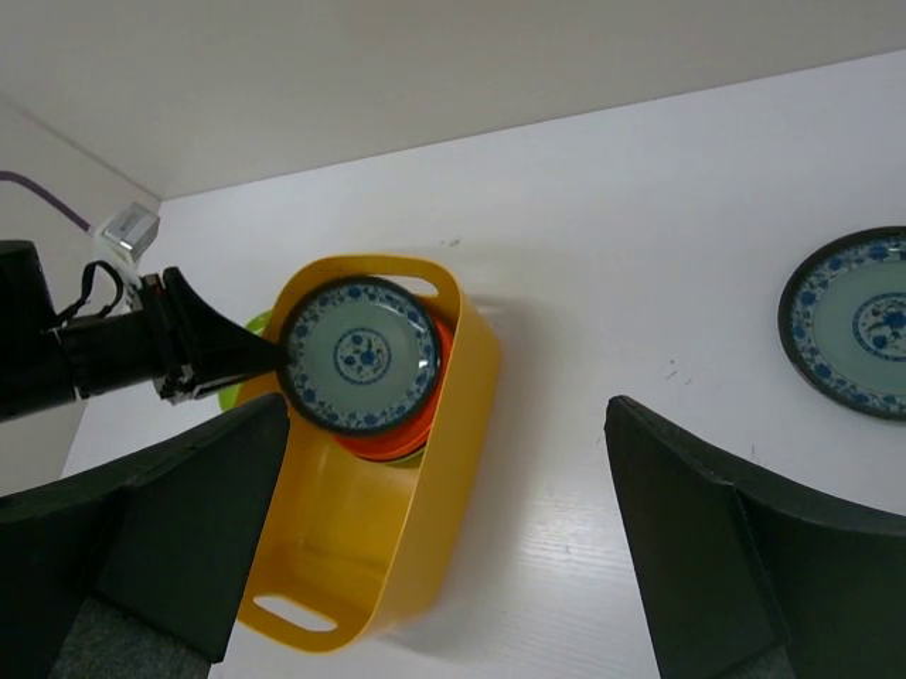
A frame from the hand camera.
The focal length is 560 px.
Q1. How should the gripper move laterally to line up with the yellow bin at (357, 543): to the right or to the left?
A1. Left.

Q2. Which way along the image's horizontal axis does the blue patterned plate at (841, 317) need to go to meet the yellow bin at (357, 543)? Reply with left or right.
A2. Left.

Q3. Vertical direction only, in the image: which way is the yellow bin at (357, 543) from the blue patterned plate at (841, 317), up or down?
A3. Down.

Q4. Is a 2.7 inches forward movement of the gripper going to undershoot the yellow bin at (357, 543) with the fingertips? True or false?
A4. True.

